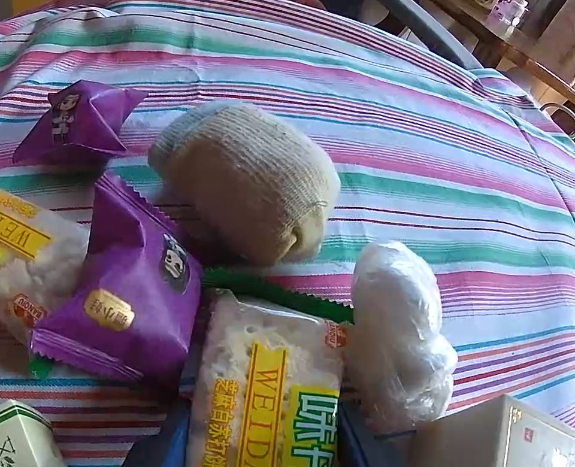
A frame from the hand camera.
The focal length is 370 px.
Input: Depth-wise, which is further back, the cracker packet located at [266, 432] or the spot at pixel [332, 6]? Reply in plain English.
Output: Of the pair the cracker packet located at [266, 432] and the spot at pixel [332, 6], the one farther out is the spot at pixel [332, 6].
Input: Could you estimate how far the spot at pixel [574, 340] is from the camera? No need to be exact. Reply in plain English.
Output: The distance between the lens and the spot at pixel [574, 340] is 7 inches.
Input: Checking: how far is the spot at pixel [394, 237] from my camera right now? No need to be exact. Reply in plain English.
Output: The range from the camera to the spot at pixel [394, 237] is 7 inches.
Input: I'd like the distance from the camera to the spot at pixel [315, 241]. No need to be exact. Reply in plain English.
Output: Along the camera's viewing axis, the spot at pixel [315, 241] is 5 inches out.
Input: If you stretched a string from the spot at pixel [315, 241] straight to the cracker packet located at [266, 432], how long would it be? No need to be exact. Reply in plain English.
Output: The Euclidean distance from the spot at pixel [315, 241] to the cracker packet located at [266, 432] measures 3 inches.
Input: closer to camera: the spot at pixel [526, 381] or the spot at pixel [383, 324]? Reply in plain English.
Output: Between the spot at pixel [526, 381] and the spot at pixel [383, 324], the one more in the foreground is the spot at pixel [383, 324].
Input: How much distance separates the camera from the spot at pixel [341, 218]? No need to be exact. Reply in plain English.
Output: The spot at pixel [341, 218] has a depth from the camera of 7 inches.
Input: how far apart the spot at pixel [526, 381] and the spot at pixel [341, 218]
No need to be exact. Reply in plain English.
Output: The distance of the spot at pixel [526, 381] from the spot at pixel [341, 218] is about 5 inches.
